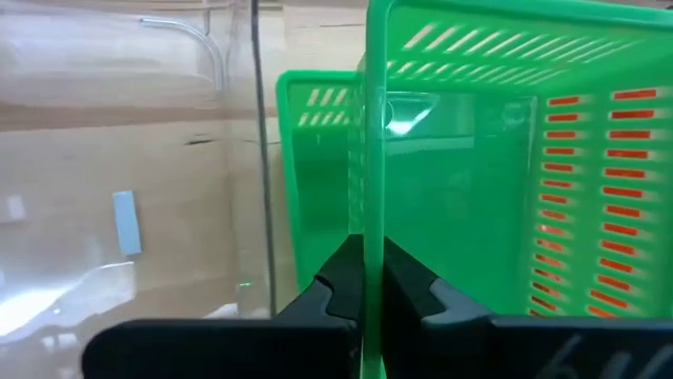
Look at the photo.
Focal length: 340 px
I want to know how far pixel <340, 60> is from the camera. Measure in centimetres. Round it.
About 21 centimetres.
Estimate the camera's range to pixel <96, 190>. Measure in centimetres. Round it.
The camera is 17 centimetres from pixel <96, 190>.
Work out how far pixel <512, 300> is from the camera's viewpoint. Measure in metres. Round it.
I'd say 0.20 metres.
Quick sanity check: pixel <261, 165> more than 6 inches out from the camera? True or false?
True
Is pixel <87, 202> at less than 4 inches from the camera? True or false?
False
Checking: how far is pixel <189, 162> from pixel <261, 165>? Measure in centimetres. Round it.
Just about 4 centimetres.
